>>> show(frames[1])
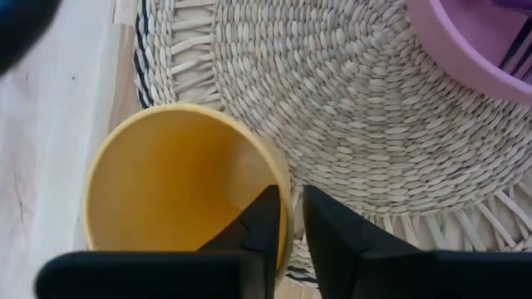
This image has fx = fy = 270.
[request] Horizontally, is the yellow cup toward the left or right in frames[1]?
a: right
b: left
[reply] b
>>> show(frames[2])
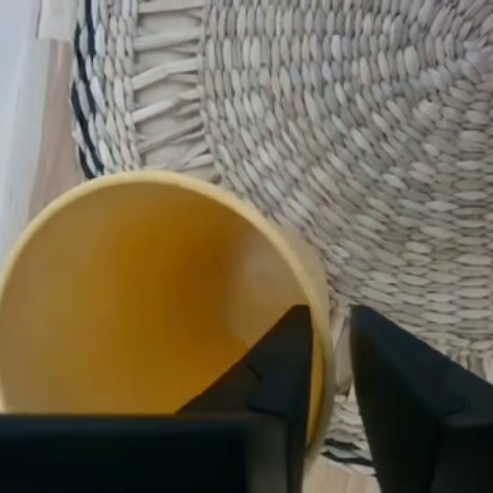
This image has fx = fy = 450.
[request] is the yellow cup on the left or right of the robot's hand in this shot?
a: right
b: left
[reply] b
